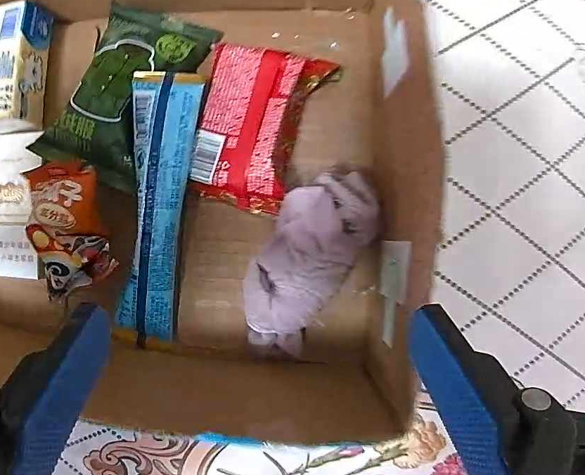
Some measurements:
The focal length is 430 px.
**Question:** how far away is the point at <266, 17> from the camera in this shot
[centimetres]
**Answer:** It's roughly 27.4 cm from the lens.

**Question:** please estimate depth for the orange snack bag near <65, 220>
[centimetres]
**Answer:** Roughly 22.1 cm.

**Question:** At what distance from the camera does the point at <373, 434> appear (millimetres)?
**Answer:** Roughly 162 mm.

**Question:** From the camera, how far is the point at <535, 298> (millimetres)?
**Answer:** Its depth is about 278 mm.

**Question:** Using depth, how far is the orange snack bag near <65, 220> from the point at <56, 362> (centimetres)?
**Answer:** Just about 16.3 cm.

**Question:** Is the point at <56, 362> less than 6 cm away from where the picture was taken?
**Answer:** Nope

